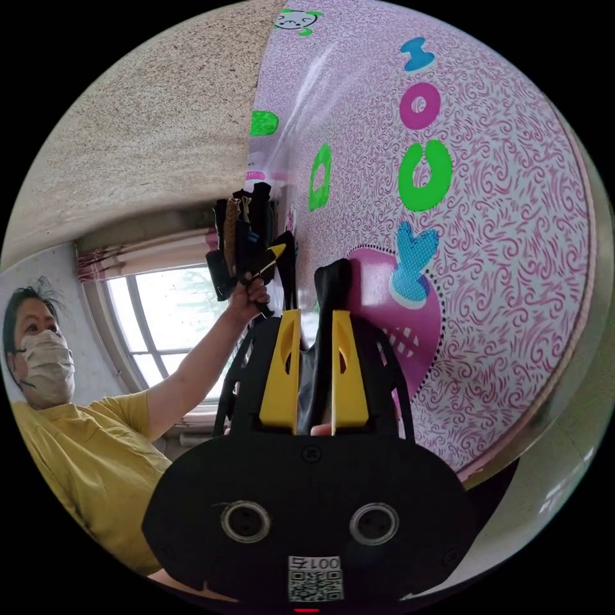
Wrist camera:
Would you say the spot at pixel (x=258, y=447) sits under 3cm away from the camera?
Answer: nope
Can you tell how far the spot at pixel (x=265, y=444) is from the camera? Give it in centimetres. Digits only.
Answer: 4.6
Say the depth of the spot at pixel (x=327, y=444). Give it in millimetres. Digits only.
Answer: 47
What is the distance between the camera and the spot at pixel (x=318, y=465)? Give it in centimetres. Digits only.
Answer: 4.1
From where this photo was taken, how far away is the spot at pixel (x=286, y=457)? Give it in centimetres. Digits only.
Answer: 4.3
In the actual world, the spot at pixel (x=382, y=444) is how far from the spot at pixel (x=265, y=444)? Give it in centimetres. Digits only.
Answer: 3.7
